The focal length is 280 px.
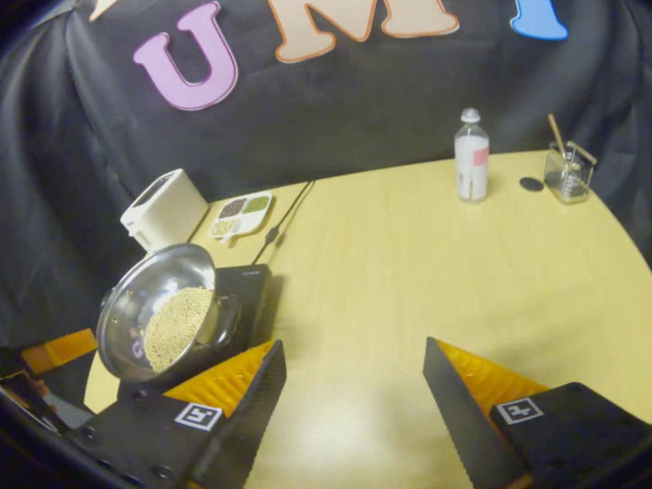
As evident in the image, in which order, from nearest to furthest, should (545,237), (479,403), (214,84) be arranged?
(479,403) < (545,237) < (214,84)

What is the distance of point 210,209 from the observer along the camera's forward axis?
2.264 ft

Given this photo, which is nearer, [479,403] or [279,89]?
[479,403]

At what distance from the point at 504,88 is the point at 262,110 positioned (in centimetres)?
53.1

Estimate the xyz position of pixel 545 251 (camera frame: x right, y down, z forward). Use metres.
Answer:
(0.315, 0.016, 0.306)

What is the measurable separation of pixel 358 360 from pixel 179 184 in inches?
23.14

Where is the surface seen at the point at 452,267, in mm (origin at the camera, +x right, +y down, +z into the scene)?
(173, 38, 346)

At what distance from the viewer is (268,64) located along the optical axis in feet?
1.444

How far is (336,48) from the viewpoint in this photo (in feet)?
1.318

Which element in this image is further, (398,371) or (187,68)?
(187,68)

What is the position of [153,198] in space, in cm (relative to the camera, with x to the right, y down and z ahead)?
(-39.2, -11.3, 52.6)

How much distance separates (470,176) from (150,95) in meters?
0.749

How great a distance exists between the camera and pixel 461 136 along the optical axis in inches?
14.17

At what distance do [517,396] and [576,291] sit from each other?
311 mm

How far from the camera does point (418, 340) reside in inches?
11.41

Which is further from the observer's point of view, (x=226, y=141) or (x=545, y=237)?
(x=226, y=141)

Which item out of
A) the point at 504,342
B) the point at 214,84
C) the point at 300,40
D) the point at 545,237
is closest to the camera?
the point at 504,342

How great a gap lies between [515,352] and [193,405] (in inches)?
12.23

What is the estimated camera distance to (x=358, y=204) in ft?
1.680

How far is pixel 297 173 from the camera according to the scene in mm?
640

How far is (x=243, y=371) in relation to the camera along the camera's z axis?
110mm

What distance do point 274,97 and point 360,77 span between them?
0.189 m

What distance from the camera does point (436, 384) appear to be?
113mm
